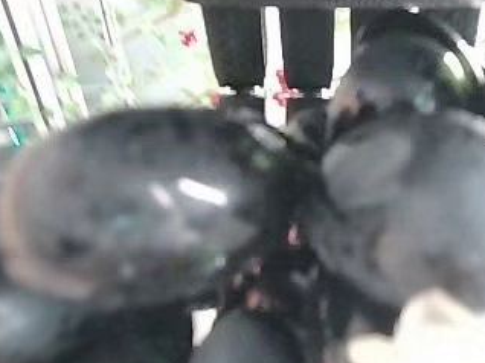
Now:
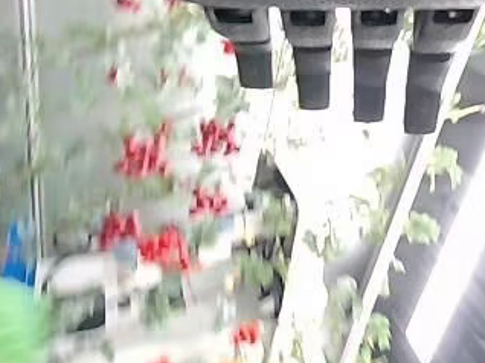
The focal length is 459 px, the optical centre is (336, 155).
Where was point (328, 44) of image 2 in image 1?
moved
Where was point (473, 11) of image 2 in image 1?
on the gripper
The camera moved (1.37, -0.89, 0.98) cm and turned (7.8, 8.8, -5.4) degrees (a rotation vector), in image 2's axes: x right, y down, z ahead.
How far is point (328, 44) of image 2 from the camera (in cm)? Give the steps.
In image 1: it moved, so can't triangulate
Estimated depth ≈ 15.7 cm
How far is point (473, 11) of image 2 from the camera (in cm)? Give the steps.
In image 1: it moves with the camera, so can't triangulate
Estimated depth ≈ 11.5 cm
